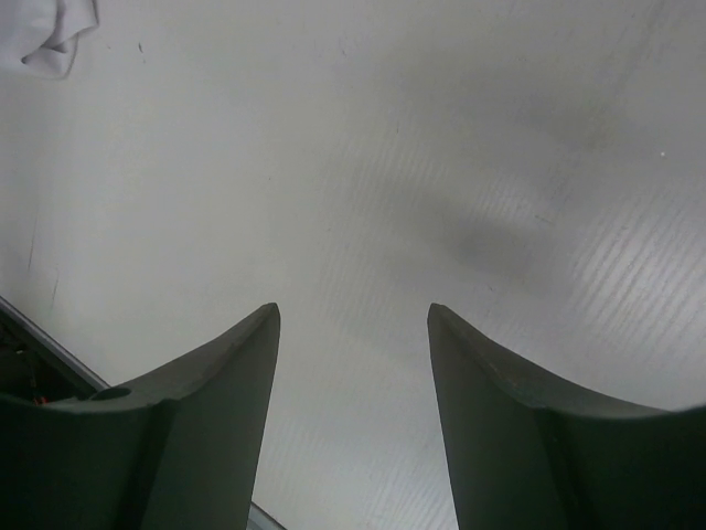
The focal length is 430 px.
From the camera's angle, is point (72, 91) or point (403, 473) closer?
point (403, 473)

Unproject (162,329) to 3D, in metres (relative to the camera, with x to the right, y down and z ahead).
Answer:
(-0.150, 0.046, 0.335)

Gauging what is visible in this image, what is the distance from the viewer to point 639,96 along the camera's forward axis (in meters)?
0.188

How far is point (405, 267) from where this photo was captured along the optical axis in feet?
0.800

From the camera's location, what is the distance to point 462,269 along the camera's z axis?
0.230m

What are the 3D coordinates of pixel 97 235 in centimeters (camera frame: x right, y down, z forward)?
(-21.2, -2.9, 35.3)

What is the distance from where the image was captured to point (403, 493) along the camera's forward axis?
264 millimetres

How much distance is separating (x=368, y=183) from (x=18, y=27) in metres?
0.315

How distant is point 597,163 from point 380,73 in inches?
4.75

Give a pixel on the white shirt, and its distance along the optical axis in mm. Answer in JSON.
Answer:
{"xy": [54, 33], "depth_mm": 335}

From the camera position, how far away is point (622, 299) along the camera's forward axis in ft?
0.657

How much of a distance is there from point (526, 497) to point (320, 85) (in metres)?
0.239

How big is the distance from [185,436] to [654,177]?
8.33 inches

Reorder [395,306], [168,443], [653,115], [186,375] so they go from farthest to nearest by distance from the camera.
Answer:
[395,306] > [653,115] > [186,375] > [168,443]

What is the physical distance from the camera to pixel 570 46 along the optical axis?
0.643ft

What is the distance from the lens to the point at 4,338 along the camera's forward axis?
404 millimetres

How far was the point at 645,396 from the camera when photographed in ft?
0.661

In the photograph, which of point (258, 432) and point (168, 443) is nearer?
point (168, 443)
